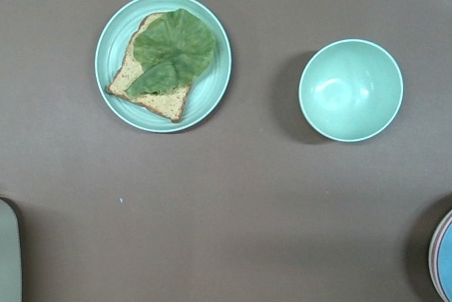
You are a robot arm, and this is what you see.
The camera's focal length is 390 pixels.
Find the true width of the green bowl. Say it as you would aloud.
fourteen centimetres

